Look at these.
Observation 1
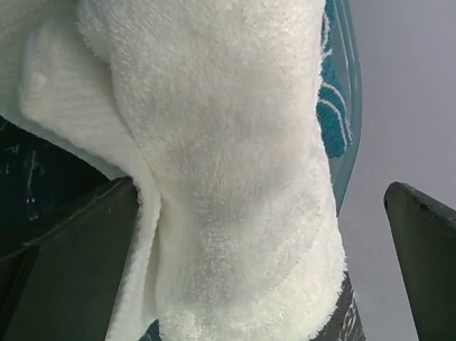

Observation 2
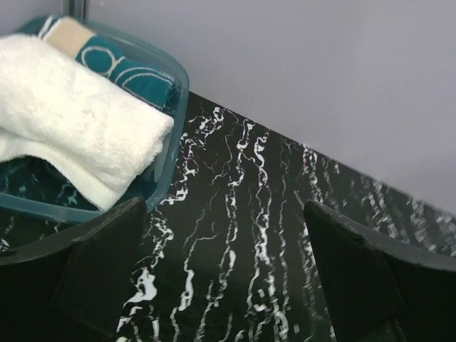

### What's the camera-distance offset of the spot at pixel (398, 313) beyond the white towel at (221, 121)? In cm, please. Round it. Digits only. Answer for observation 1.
46

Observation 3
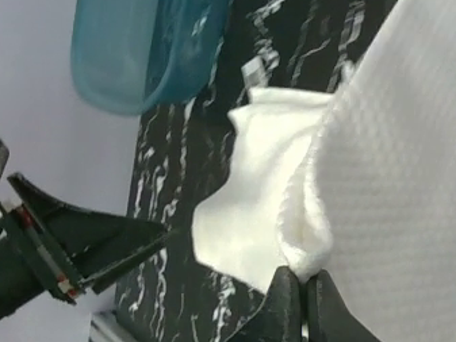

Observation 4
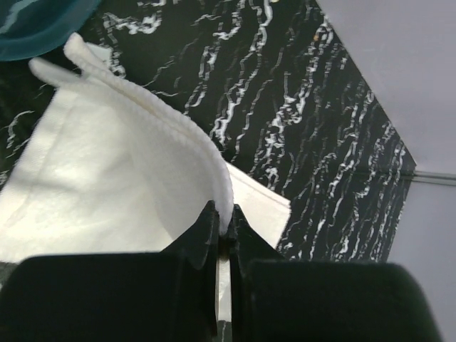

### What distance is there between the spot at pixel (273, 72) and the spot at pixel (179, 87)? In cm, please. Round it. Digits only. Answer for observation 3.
11

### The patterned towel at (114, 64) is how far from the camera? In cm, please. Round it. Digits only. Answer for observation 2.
42

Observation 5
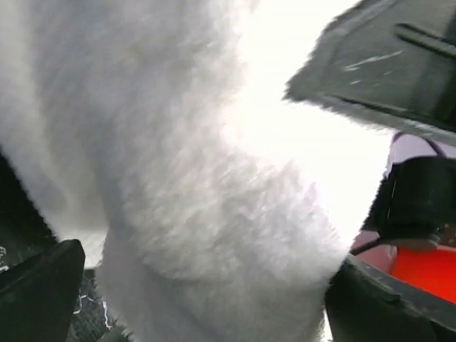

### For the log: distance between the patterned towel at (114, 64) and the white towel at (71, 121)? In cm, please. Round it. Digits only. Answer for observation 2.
15

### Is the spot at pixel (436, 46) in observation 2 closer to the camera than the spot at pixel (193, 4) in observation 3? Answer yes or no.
Yes.

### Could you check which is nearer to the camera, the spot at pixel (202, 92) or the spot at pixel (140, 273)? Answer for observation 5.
spot at pixel (202, 92)

